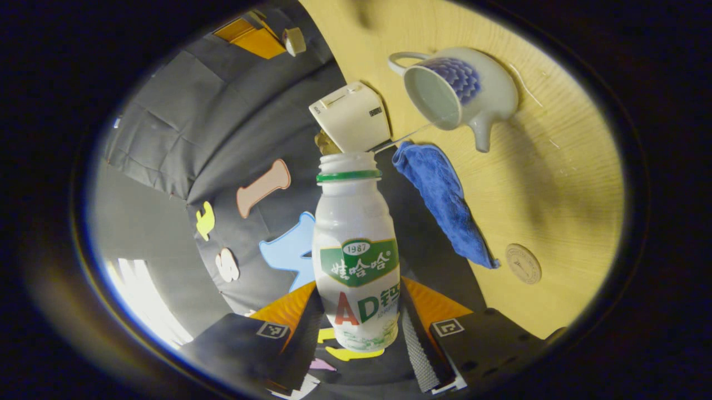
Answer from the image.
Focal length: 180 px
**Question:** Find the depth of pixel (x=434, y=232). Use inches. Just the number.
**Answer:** 21.4

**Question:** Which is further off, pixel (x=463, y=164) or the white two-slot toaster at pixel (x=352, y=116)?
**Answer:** white two-slot toaster at pixel (x=352, y=116)

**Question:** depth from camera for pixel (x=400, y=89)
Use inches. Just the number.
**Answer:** 9.8

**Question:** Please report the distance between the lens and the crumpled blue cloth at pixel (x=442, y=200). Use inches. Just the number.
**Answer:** 14.5

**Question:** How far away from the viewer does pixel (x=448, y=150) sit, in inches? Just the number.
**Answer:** 10.5

